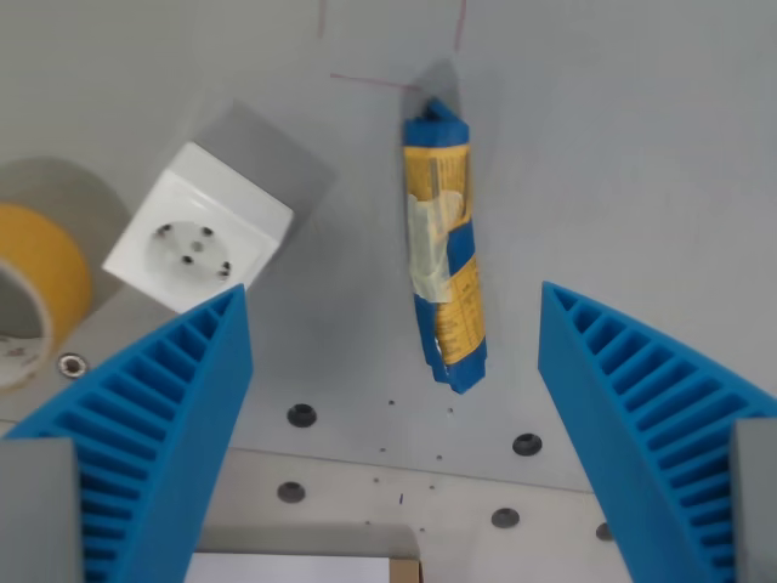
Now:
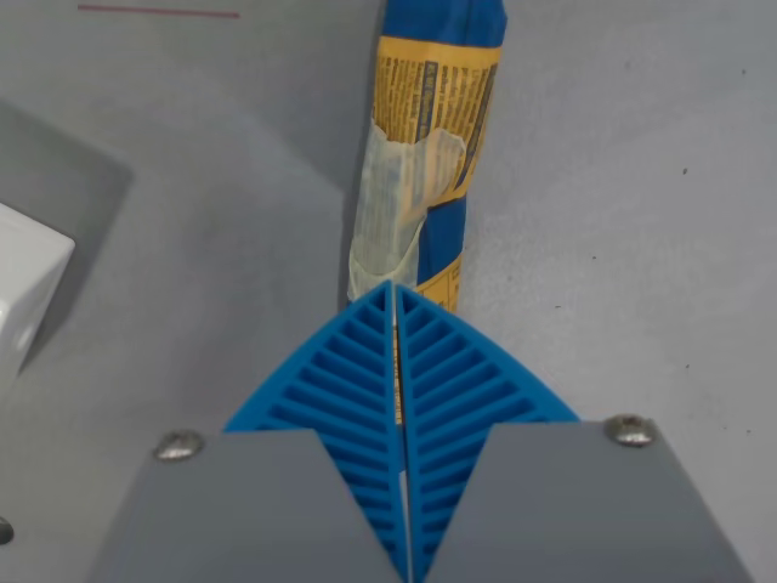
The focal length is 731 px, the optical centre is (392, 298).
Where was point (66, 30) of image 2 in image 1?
[320, 88]
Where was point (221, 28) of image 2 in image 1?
[411, 95]
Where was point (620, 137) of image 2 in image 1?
[634, 178]
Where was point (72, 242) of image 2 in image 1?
[293, 213]
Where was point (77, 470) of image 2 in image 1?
[258, 364]
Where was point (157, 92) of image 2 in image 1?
[365, 128]
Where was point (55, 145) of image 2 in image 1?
[297, 153]
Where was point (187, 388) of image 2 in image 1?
[342, 313]
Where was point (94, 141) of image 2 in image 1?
[321, 153]
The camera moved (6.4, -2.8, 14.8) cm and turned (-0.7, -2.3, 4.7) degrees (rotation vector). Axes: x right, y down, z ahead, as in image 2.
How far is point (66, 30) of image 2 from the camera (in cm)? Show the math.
Match in image 1: (320, 88)
Lens distortion: small
With the camera's turn undone = (320, 88) rotated by (0.7, 2.3, -4.7) degrees = (332, 84)
Parallax in x = 332 - 66 = 266 px
Pixels from centre = 332 - 392 = -60 px
Depth = (focal length × move right - pixels from centre × move ahead) / parallax = (731 × 6.4 - (-60) × 14.8) / 266 = (4678.4 - (-888)) / 266 = 5566.4 / 266 = 20.9 cm
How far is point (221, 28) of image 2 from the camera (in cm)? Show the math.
Match in image 1: (411, 95)
Lens distortion: small
With the camera's turn undone = (411, 95) rotated by (0.7, 2.3, -4.7) degrees = (423, 83)
Parallax in x = 423 - 221 = 202 px
Pixels from centre = 423 - 392 = 31 px
Depth = (focal length × move right - pixels from centre × move ahead) / parallax = (731 × 6.4 - 31 × 14.8) / 202 = (4678.4 - 458.8) / 202 = 4219.6 / 202 = 20.9 cm
